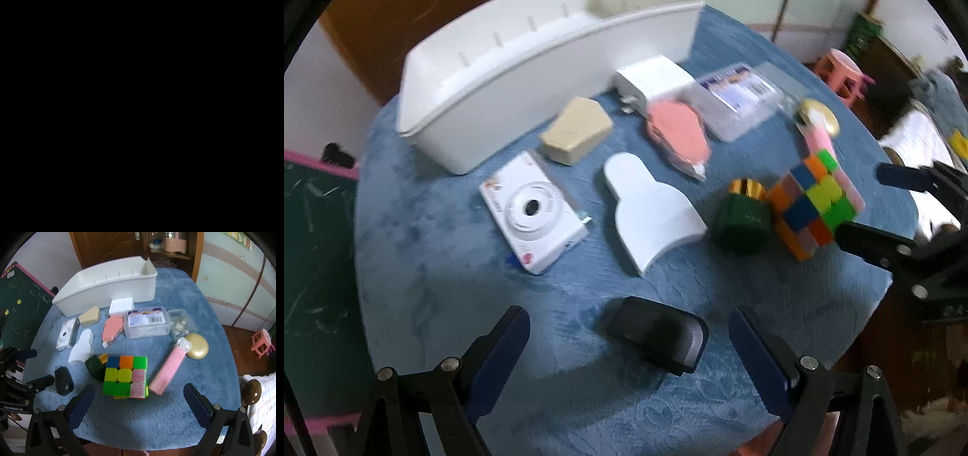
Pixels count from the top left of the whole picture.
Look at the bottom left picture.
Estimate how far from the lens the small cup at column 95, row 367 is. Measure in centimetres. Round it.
16 centimetres
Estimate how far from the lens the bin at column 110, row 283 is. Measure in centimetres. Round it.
20 centimetres
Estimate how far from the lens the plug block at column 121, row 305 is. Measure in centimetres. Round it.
22 centimetres
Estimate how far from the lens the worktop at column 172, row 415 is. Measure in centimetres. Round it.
14 centimetres
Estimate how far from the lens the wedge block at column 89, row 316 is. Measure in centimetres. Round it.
23 centimetres
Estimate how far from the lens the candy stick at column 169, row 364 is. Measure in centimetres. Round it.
16 centimetres
